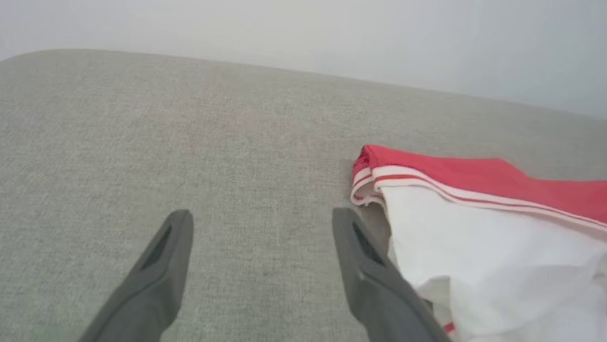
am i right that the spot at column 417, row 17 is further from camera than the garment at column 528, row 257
Yes
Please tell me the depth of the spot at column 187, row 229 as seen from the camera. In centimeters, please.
From the viewpoint of this photo, the spot at column 187, row 229 is 9.5 centimeters away.
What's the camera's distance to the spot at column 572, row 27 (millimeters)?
In this image, the depth of the spot at column 572, row 27 is roughly 615 millimeters.
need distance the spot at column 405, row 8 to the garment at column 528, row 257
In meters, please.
Straight-line distance, the spot at column 405, row 8 to the garment at column 528, row 257: 0.485 meters.
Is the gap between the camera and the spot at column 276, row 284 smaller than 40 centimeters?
Yes
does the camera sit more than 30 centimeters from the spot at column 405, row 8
Yes
